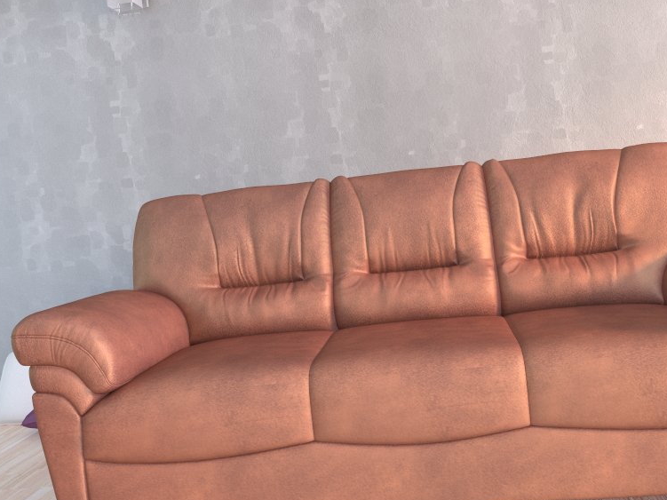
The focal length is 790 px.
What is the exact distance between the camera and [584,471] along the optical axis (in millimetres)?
1999

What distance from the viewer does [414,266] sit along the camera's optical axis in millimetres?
2745

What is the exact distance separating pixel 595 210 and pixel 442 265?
1.78ft

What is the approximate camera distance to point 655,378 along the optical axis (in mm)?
1940

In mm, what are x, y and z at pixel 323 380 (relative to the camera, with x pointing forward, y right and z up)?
(2074, -25, -341)

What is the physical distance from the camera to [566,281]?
8.34ft

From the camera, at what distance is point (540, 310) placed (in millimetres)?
2551

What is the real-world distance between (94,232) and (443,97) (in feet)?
6.05

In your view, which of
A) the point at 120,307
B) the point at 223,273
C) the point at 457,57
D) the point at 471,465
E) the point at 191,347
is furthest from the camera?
the point at 457,57

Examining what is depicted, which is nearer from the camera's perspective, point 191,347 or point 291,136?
point 191,347

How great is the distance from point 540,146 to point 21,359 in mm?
2467

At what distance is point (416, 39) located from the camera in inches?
145

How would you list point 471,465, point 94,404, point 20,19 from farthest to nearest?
point 20,19, point 94,404, point 471,465

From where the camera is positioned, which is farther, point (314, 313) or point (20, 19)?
point (20, 19)

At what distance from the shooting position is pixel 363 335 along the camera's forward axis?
2.42 meters

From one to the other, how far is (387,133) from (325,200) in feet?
3.30

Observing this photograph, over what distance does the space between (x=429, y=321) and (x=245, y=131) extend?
66.8 inches

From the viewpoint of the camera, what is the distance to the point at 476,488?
204 cm

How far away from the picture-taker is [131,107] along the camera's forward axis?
3.88m

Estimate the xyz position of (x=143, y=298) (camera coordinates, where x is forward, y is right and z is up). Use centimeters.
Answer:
(266, -64, -16)

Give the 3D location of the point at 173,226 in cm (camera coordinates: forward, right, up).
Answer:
(286, -58, 8)

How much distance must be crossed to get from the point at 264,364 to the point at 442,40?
211 centimetres

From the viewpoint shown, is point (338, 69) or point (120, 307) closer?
point (120, 307)
